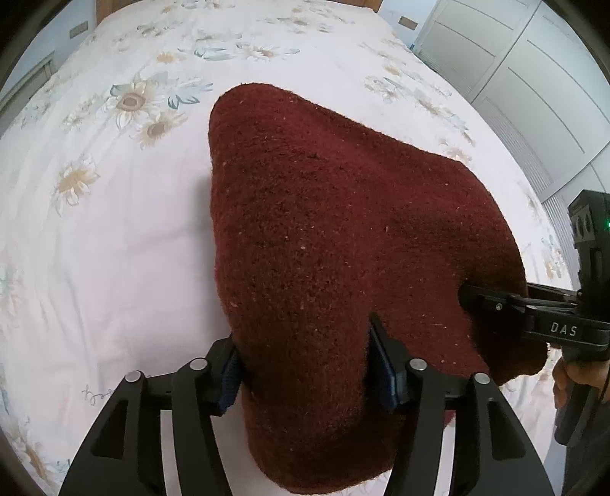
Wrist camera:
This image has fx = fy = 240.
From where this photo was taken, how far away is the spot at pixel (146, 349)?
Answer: ~12.2 cm.
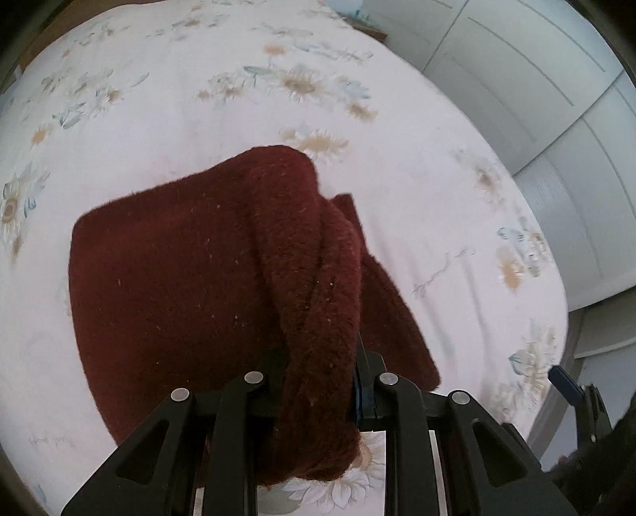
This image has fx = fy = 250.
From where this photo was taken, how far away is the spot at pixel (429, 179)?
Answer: ~30.8 cm.
